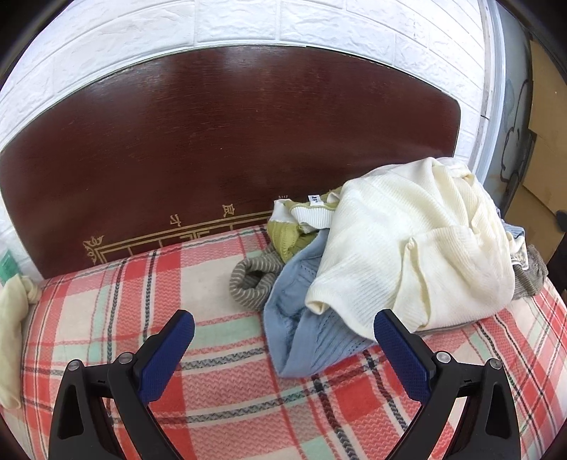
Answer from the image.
In this photo, of the point at x=273, y=108 and the point at x=243, y=245, the more distant one is the point at x=243, y=245.
The straight-line distance between the point at x=142, y=182 and the point at x=154, y=344 is 191 millimetres.
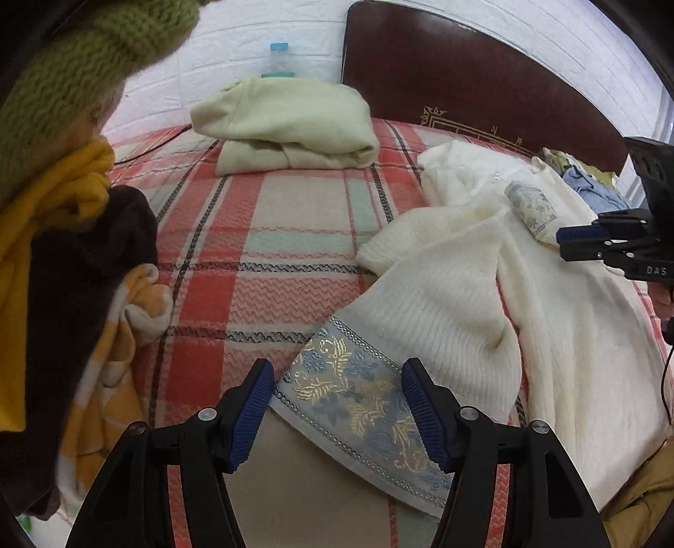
In this photo, of the point at x=491, y=337 and the point at x=462, y=137, the more distant one is the point at x=462, y=137.
The straight-line distance between the point at x=357, y=275 and the point at x=268, y=84 is 223 millimetres.
